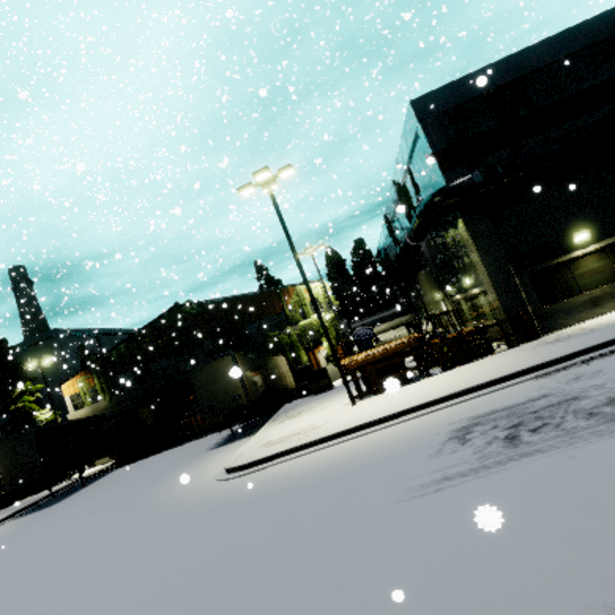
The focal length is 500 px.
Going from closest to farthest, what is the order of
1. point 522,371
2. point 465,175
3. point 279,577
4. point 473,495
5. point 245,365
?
point 279,577 → point 473,495 → point 522,371 → point 465,175 → point 245,365

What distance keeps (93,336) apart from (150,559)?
62851 millimetres

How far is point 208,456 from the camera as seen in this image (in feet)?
73.7

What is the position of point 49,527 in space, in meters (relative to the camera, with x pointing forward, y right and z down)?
(18.58, -10.16, 8.66)

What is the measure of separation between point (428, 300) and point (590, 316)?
19494mm

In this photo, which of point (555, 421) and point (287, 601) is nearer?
point (287, 601)

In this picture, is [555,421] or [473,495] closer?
[473,495]

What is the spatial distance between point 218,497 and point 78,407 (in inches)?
1296

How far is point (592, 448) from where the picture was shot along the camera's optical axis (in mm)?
8252

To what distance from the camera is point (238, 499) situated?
1268 cm

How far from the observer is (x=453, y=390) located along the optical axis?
51.0 feet

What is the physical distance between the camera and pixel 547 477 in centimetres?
773

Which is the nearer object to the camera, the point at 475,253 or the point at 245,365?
the point at 475,253

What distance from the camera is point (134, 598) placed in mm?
8251

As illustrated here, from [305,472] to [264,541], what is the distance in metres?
4.23

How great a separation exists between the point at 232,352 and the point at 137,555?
14381 mm

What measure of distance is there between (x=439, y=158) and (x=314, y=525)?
1720 centimetres

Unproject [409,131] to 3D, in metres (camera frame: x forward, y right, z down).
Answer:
(24.11, 4.49, -8.06)

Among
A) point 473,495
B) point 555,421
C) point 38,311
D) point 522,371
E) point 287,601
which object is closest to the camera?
point 287,601

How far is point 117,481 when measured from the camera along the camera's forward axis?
25.3 meters

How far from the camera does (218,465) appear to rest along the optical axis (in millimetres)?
18924

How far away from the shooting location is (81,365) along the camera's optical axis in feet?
185

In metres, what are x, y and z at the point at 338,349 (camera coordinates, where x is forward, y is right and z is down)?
(39.43, 2.10, 3.29)
